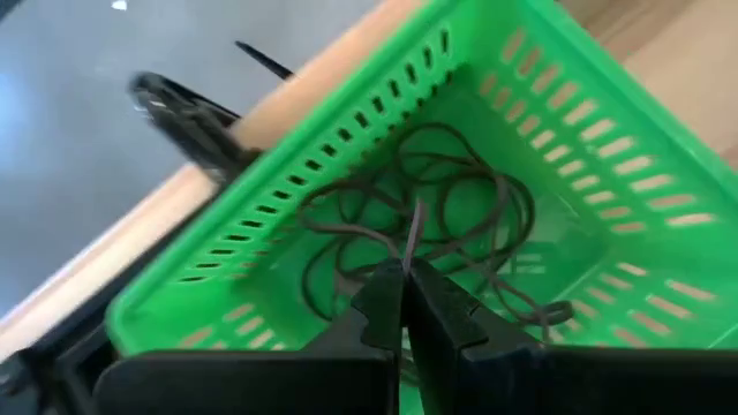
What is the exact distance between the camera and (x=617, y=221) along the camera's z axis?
5.13 inches

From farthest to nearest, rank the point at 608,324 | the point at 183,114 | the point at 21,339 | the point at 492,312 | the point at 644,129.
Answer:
the point at 21,339 > the point at 183,114 > the point at 608,324 > the point at 644,129 > the point at 492,312

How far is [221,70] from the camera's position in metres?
1.07

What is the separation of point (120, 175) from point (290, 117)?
1210mm

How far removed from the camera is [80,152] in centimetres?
114.9

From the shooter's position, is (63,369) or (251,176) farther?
(63,369)

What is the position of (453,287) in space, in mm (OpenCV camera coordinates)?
(18, 17, 84)

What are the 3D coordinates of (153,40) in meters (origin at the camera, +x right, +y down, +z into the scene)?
(-0.649, -0.506, 1.103)

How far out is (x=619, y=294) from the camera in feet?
0.40

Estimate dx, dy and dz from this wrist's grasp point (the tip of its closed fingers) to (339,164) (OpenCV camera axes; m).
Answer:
(-0.021, -0.035, 0.023)

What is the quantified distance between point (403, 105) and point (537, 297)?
0.09m

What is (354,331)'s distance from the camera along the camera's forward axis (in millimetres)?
63

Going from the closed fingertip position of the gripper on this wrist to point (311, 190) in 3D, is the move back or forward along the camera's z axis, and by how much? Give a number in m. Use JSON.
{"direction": "forward", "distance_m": 0.026}

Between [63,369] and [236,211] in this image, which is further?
[63,369]

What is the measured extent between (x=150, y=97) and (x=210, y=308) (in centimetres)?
7.8

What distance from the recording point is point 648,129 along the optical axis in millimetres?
93

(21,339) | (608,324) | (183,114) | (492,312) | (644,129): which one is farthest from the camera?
(21,339)

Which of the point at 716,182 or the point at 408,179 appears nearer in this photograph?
the point at 716,182

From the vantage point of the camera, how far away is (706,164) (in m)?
0.09

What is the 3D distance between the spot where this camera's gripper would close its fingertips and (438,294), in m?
0.03

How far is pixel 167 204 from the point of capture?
6.66 inches

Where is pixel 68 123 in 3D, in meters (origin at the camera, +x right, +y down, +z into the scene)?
(-0.948, -0.272, 1.156)

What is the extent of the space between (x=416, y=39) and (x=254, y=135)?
0.295 feet

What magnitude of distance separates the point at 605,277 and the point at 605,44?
0.293 ft

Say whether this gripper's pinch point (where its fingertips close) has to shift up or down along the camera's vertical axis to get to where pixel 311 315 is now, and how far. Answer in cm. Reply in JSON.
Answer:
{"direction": "down", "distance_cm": 2.5}

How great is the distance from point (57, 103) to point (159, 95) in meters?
1.41

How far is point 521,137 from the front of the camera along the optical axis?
141 mm
